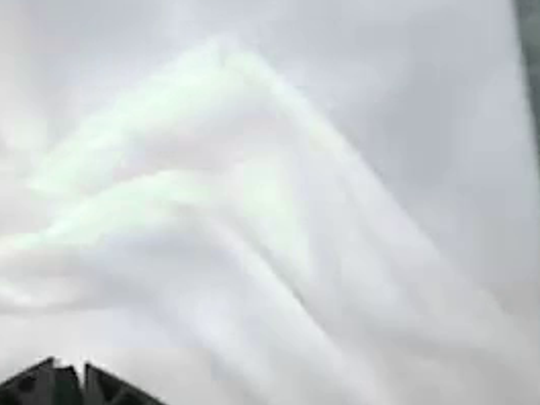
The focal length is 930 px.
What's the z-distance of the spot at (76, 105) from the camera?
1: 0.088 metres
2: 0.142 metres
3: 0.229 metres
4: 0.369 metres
2: 0.142 metres
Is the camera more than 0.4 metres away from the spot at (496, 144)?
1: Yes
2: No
2: No
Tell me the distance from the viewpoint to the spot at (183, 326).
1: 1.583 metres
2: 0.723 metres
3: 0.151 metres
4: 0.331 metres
3: 0.151 metres
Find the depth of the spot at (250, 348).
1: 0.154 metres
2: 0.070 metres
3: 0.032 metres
1: 0.154 metres
